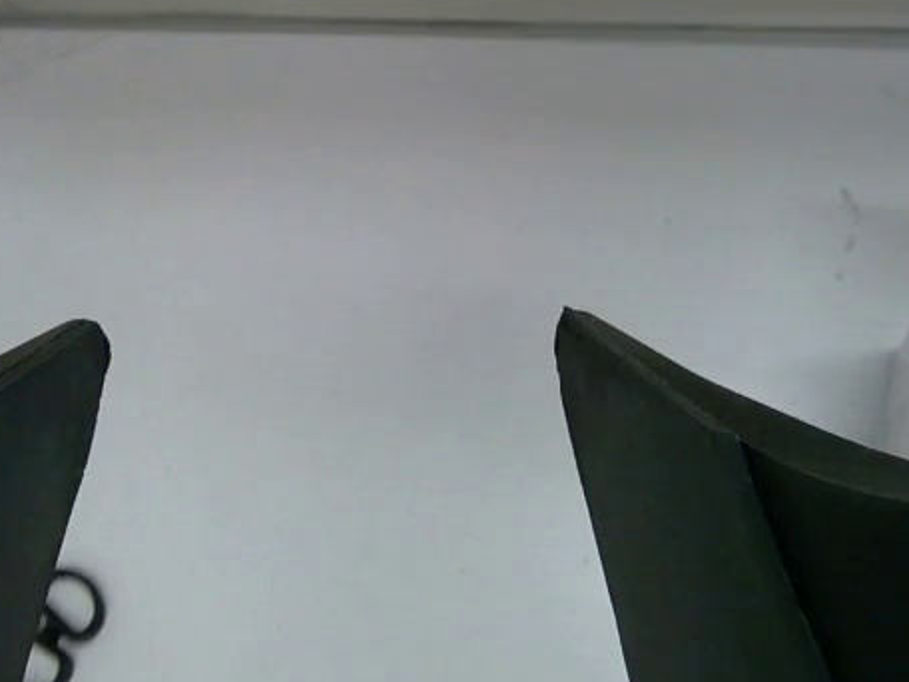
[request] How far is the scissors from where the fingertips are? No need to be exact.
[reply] Around 37 cm
